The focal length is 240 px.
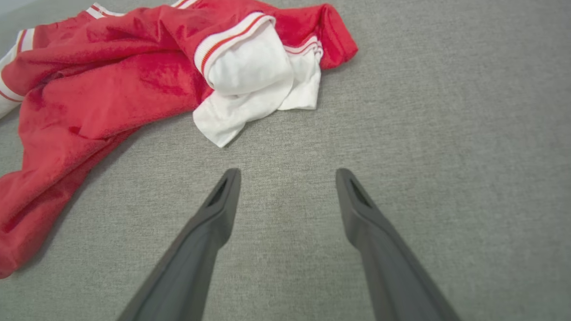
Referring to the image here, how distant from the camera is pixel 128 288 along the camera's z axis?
6.55 inches

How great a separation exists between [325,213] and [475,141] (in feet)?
0.362

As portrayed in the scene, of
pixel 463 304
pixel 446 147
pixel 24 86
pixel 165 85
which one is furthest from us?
pixel 24 86

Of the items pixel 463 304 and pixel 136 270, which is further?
pixel 136 270

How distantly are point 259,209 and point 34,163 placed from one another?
191 millimetres

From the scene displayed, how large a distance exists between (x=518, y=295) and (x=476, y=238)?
3.8cm

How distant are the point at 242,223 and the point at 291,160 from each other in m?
0.056

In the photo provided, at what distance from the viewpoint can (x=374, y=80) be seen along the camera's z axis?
0.582 ft

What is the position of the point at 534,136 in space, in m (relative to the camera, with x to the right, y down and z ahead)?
(0.164, -0.016, 0.148)

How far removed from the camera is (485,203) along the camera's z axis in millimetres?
143

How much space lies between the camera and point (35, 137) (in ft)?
0.595

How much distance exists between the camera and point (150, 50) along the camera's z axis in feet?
0.611

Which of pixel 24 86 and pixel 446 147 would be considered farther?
pixel 24 86

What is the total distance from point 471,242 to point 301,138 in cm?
12.5

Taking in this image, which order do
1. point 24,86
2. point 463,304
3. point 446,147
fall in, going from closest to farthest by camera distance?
1. point 463,304
2. point 446,147
3. point 24,86

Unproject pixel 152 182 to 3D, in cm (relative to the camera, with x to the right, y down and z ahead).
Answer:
(-10.3, 1.7, 18.0)

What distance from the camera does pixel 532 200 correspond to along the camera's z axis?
139 mm

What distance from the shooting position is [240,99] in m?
0.173

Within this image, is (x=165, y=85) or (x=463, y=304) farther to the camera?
(x=165, y=85)

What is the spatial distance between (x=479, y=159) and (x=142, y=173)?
0.790 ft

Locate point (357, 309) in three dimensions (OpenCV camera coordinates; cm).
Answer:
(4.3, 9.0, 14.0)

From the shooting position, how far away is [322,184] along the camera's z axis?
0.161 metres

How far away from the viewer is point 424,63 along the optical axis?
0.579ft
